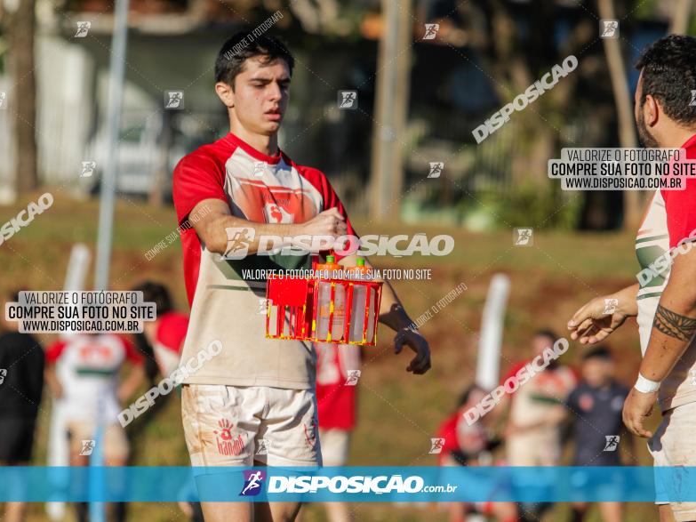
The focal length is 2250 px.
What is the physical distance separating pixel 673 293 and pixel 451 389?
17695mm

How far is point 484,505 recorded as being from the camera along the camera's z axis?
62.4 ft

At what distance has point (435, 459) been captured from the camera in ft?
70.3

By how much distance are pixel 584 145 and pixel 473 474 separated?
1758cm

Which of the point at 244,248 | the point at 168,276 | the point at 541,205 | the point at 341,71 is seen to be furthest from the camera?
the point at 341,71

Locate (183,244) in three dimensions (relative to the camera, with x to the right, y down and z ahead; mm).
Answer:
(-652, -63, 8922)

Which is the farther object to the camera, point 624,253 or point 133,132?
point 133,132

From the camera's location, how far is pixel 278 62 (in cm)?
901

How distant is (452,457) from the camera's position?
745 inches

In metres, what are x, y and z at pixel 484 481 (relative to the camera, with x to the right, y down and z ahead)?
(1.09, 1.77, 18.02)

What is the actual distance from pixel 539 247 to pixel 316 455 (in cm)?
2081

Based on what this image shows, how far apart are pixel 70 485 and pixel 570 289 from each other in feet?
38.6

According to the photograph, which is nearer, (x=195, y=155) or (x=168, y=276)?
(x=195, y=155)

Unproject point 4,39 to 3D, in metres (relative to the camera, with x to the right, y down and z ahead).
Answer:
(-6.35, -4.10, 41.65)

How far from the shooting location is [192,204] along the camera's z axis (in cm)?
843

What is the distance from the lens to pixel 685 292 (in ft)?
25.4

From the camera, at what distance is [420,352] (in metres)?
9.23

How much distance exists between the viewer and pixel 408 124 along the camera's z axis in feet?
124

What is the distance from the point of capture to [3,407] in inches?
726

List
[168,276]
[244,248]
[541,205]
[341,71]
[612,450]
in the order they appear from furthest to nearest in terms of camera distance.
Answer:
[341,71] > [541,205] > [168,276] > [612,450] > [244,248]

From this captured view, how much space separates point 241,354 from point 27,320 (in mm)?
5504

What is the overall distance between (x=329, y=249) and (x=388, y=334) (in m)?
16.4

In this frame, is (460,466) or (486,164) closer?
(460,466)
